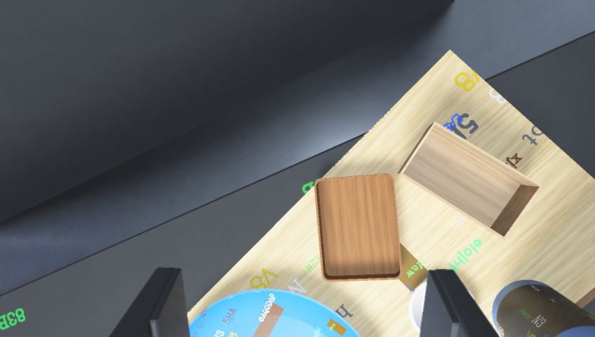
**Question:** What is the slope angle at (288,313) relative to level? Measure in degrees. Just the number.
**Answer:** 22

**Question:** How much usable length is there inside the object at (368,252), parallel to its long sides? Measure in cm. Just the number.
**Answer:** 9.2

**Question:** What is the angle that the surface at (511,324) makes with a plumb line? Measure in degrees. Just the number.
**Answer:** 0

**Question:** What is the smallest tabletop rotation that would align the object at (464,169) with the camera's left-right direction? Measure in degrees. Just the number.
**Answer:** 33

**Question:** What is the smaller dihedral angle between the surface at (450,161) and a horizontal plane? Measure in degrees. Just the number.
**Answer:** 0

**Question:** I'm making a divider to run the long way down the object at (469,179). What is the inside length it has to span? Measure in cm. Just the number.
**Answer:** 9.2

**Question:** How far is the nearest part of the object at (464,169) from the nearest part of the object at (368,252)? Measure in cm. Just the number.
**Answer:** 0.6

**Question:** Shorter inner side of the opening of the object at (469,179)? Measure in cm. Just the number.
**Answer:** 4.7

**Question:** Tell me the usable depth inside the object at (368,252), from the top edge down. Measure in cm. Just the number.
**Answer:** 1.4

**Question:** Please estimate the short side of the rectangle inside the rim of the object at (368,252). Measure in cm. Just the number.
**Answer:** 6.9

